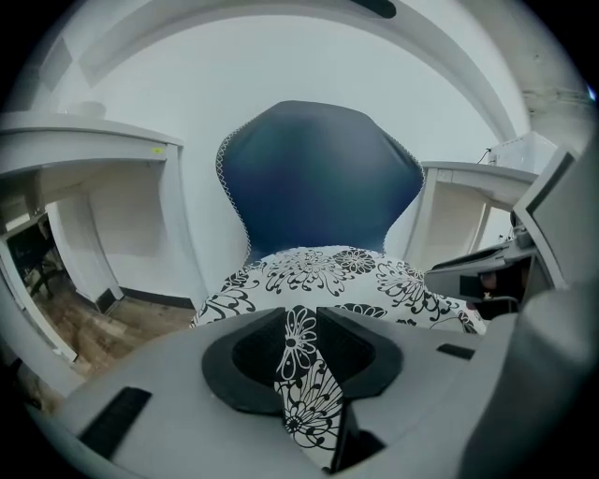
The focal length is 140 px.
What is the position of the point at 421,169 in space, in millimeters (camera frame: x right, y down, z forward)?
(279, -158, 244)

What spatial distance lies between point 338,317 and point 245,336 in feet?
0.191

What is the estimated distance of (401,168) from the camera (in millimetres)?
256

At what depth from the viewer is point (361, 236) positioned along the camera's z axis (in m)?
0.312

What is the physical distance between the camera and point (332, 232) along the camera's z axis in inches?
11.74

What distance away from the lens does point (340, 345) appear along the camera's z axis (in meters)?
0.072

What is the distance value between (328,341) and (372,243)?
0.296m

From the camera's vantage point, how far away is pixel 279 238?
0.292 metres

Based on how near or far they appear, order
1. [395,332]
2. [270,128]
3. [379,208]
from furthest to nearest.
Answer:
[379,208], [270,128], [395,332]

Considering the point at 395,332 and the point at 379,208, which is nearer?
the point at 395,332

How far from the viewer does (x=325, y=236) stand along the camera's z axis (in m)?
0.299

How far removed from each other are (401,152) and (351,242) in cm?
24.2

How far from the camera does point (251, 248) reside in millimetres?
311

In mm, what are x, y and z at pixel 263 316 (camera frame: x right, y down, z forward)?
(-25, 53, 88)

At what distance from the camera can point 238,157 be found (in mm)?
211

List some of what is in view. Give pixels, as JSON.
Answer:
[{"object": "chair", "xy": [318, 178]}, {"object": "white desk", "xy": [84, 140]}]

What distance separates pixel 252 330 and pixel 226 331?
1.5cm
